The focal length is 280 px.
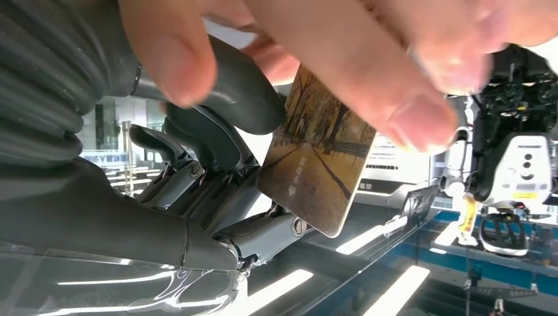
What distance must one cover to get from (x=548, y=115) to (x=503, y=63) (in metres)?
0.351

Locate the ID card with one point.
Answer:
(318,157)

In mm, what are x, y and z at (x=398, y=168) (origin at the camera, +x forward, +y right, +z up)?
(7220, 3073, -168)

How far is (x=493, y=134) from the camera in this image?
145.3 centimetres

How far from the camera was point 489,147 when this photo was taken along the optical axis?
147.2cm

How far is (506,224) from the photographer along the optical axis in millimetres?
1484

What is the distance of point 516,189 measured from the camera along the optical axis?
139.4 cm

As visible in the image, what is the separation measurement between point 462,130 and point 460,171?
0.709 feet

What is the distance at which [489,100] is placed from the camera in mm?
1463

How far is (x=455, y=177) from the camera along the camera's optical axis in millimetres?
1474

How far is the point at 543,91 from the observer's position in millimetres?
1404

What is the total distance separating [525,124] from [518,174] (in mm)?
288

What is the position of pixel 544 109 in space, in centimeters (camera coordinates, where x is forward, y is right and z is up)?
(142.2, 134.9, 26.3)

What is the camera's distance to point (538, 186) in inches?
54.04

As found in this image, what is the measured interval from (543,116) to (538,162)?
10.63 inches
